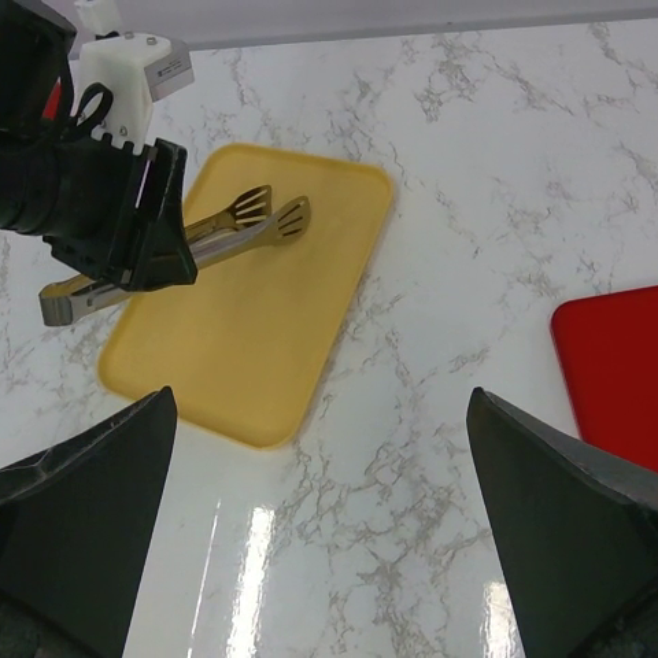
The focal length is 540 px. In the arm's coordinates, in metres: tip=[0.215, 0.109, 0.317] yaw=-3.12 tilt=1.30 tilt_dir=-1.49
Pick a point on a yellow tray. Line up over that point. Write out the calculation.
Yellow tray: at (240, 339)
Going straight down, the gripper lands at: (407, 514)
Gap right in the image ≈ -0.147 m
Gap up in the image ≈ 0.163 m
Image right, in the arm's axes = (cos(yaw), sin(yaw)) = (cos(-3.12), sin(-3.12)) = (-1.000, -0.022)
Image up, in the arm's axes = (-sin(yaw), cos(yaw)) = (0.022, -1.000)
Move = gap right × image right + gap up × image up = -0.147 × (-1.000, -0.022) + 0.163 × (0.022, -1.000) = (0.151, -0.160) m
New position = tip + move = (0.215, 0.109) + (0.151, -0.160) = (0.366, -0.051) m
Length of the move = √(0.151² + (-0.160)²) = 0.220 m
Already lined up (within 0.02 m)? 0.220 ≥ 0.02, so no
